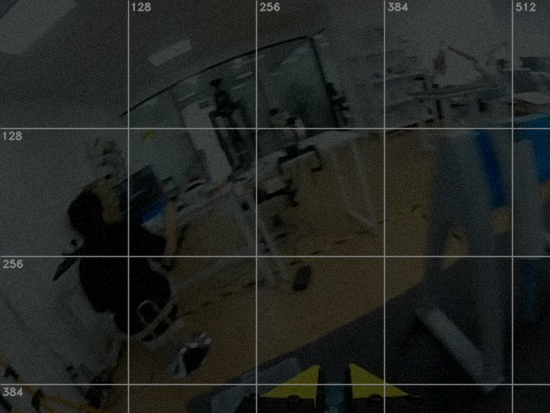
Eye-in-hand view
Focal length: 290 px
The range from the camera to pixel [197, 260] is 2.85 metres.
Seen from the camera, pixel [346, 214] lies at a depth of 2.42 metres.
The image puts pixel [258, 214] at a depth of 1.74 metres.
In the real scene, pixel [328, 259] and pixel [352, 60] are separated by 3.66 metres, point to point.
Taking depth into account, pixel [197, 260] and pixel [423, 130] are 2.98 metres apart.
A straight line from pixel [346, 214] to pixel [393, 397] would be 2.42 metres long.
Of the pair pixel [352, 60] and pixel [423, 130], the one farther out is pixel [352, 60].
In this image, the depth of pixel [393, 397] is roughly 0.07 metres.
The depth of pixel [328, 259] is 1.94 metres.
